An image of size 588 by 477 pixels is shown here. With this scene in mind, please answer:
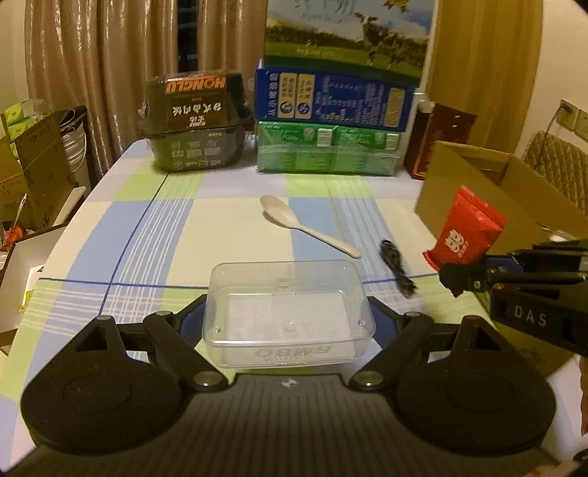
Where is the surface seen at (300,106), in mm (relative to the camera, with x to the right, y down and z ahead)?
(12, -204, 413)

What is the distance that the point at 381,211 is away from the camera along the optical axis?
42.1 cm

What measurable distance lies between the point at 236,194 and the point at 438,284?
325mm

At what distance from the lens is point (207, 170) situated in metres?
0.476

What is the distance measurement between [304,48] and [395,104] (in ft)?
0.618

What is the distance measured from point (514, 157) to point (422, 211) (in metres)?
0.232

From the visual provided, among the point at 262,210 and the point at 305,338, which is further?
the point at 262,210

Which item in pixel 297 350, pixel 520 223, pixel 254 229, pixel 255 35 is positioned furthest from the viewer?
pixel 255 35

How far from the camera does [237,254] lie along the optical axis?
0.333 m

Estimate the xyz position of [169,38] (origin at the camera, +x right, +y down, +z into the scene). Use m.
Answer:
(-0.588, -0.924, 0.960)

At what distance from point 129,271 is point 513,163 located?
2.111ft

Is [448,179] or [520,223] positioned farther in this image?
[448,179]

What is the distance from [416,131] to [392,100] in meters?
0.101

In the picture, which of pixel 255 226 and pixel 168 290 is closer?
pixel 168 290

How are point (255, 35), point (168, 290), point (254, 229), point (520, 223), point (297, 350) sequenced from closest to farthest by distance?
point (297, 350)
point (520, 223)
point (168, 290)
point (254, 229)
point (255, 35)

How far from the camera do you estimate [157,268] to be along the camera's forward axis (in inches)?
11.94

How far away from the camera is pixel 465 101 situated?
62.1 cm

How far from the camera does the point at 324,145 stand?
0.453m

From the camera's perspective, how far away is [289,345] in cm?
10.9

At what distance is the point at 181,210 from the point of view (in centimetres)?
38.6

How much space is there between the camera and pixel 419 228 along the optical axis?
39.1 cm

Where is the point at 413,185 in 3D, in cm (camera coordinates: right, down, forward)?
(24.1, -9.2, 50.2)

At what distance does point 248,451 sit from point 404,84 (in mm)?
506
